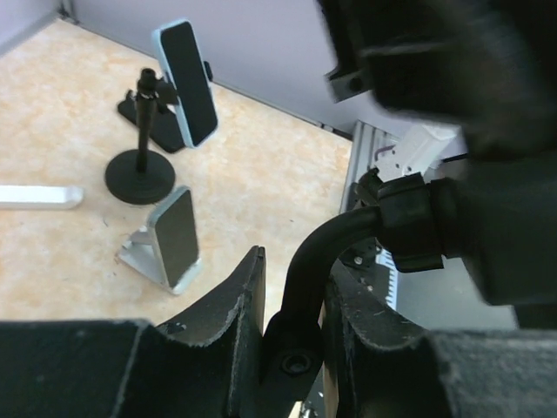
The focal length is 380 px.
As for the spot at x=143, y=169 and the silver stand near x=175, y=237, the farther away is the spot at x=143, y=169.
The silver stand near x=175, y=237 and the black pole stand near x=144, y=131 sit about 18.3 cm from each other.
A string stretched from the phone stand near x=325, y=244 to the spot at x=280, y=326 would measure 3.1 cm.
